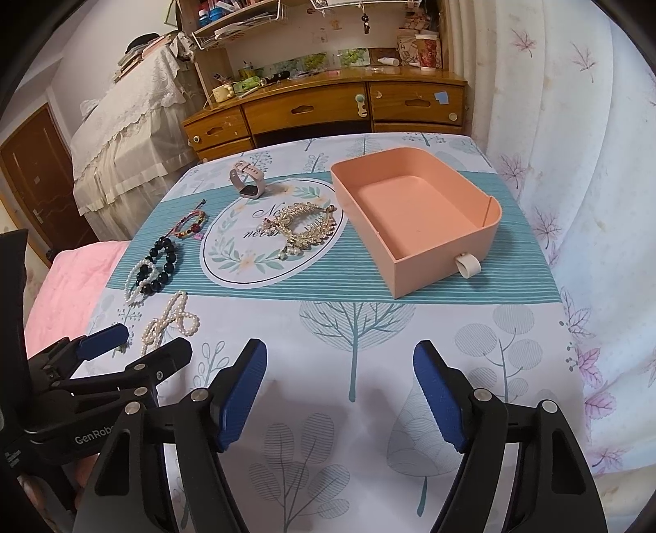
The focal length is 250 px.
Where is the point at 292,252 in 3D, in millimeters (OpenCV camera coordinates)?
(-49, -32, 263)

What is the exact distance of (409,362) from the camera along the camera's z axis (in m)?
0.18

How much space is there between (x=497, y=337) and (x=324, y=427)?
0.508ft

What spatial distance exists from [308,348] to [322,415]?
0.184ft

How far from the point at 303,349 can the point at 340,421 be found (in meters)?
0.07

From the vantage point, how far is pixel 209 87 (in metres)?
0.87

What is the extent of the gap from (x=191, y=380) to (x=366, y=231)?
21.6cm

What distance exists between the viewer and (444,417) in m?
0.07

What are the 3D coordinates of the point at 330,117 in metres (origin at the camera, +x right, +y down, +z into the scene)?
(-0.032, -0.606, 0.780)

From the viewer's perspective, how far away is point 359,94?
2.255ft

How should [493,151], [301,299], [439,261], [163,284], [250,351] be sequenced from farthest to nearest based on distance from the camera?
[493,151] > [163,284] > [301,299] > [439,261] > [250,351]

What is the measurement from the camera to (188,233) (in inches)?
12.75

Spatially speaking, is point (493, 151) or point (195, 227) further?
point (493, 151)

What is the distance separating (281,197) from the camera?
338mm

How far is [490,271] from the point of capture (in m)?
0.21

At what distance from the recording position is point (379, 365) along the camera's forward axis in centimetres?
18.2

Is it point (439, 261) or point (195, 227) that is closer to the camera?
point (439, 261)
